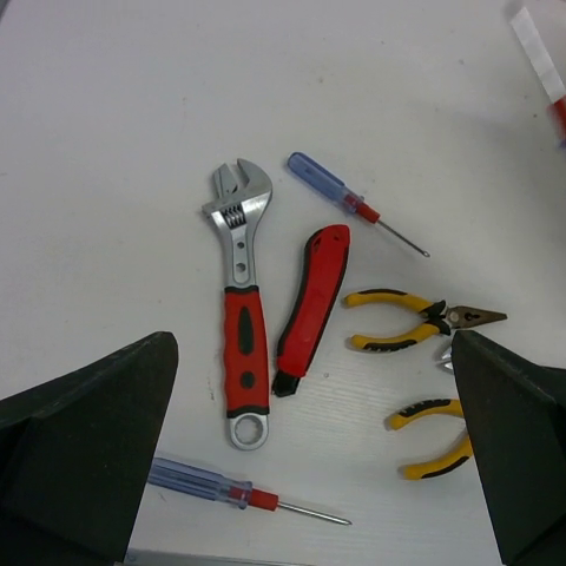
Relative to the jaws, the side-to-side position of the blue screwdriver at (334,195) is 0.9 centimeters right.
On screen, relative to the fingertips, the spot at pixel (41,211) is higher.
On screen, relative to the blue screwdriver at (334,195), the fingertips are lower.
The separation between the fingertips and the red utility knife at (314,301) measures 24.3 centimeters.
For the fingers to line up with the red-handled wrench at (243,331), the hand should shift 6.5 centimeters left.
